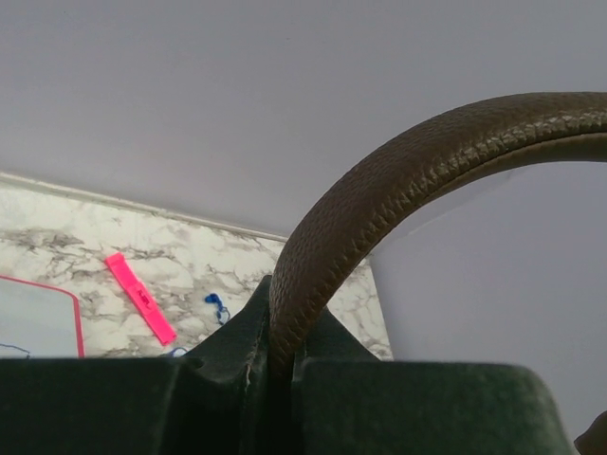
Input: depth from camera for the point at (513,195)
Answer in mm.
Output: Somewhere near 837 millimetres.
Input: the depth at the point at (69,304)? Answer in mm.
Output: The depth is 519 millimetres.
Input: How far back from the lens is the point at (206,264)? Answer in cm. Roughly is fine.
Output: Roughly 74 centimetres from the viewpoint.
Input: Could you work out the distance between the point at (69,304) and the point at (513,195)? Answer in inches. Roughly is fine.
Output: roughly 32 inches
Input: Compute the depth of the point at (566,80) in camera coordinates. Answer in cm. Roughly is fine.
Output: Maybe 59 centimetres.
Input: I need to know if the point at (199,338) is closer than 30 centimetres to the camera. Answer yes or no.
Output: No
